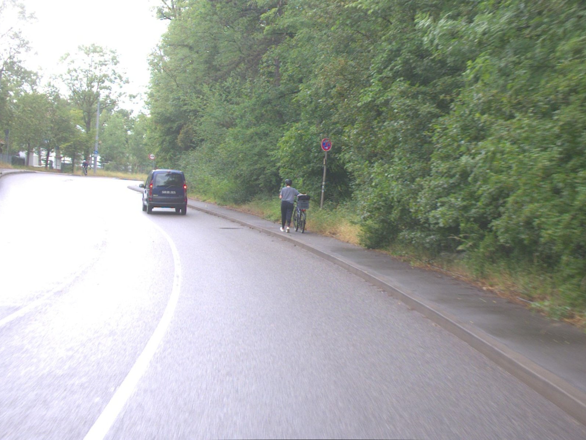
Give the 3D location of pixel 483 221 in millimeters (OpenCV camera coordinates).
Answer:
(2980, 17, 19586)

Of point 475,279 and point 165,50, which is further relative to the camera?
point 165,50

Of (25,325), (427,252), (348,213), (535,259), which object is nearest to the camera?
(25,325)

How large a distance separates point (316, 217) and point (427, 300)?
20.5 meters

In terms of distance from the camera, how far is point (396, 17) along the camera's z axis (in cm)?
2646

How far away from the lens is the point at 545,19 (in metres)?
17.3

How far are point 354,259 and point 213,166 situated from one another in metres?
48.9

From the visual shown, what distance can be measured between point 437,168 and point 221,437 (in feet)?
49.0

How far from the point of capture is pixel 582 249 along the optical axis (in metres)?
14.7

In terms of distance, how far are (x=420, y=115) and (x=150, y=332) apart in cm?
1259

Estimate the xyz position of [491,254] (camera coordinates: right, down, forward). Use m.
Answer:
(3.02, 0.52, 19.05)

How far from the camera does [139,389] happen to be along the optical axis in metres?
9.72

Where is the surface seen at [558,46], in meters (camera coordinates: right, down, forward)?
(3.39, -2.20, 16.00)

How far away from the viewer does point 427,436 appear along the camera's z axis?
25.9ft

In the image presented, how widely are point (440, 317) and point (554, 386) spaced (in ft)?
18.5

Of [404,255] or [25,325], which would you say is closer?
[25,325]

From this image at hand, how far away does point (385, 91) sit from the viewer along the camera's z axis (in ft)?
79.8

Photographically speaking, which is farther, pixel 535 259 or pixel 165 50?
pixel 165 50

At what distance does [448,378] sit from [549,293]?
630 cm

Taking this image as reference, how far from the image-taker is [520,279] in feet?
57.9

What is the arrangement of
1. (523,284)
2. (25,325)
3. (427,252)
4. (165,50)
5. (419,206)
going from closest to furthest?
(25,325), (523,284), (419,206), (427,252), (165,50)

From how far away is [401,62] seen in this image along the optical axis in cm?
2527

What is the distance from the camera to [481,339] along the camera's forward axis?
12562 mm
